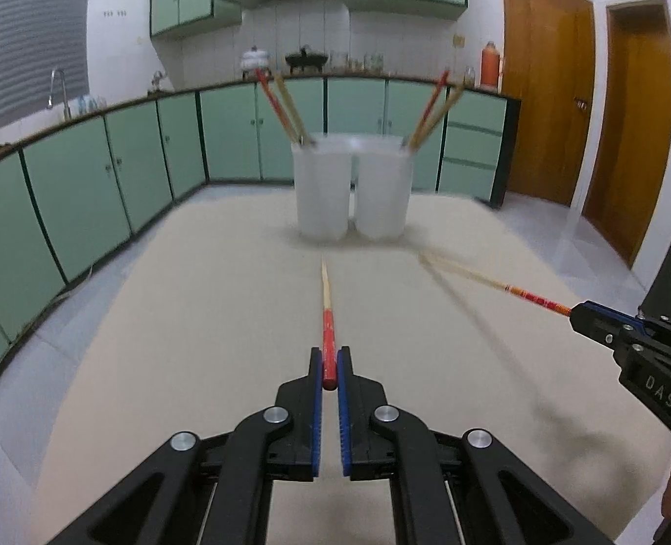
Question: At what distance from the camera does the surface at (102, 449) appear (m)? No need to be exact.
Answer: Maybe 0.14 meters.

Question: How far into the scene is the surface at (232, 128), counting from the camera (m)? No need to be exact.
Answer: The surface at (232, 128) sits about 1.87 meters away.

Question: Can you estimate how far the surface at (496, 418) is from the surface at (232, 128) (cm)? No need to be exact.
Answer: 220 centimeters

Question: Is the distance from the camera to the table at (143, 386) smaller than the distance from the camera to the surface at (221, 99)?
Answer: yep

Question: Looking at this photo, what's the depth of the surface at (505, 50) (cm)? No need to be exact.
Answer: Roughly 155 centimeters.

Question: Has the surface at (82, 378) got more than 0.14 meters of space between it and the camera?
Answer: yep

